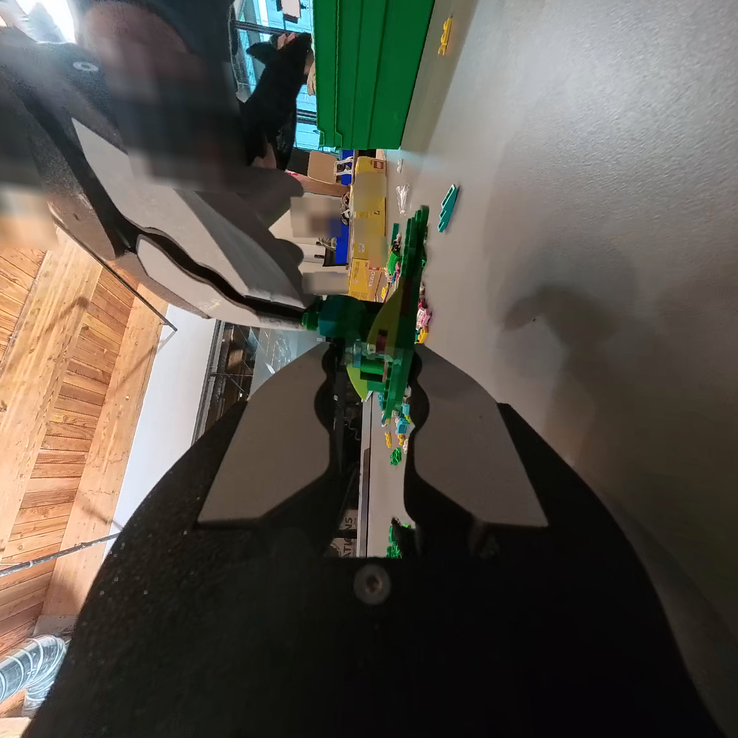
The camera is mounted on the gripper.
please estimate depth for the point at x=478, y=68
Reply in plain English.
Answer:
Along the camera's viewing axis, the point at x=478, y=68 is 20.4cm out.
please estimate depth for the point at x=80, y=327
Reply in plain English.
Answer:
Along the camera's viewing axis, the point at x=80, y=327 is 274.1cm out.
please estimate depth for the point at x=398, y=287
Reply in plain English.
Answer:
Along the camera's viewing axis, the point at x=398, y=287 is 12.1cm out.
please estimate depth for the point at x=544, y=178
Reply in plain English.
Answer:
Along the camera's viewing axis, the point at x=544, y=178 is 12.6cm out.
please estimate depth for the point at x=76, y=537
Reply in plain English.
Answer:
Along the camera's viewing axis, the point at x=76, y=537 is 322.0cm out.
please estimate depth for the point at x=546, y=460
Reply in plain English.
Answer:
Along the camera's viewing axis, the point at x=546, y=460 is 7.6cm out.
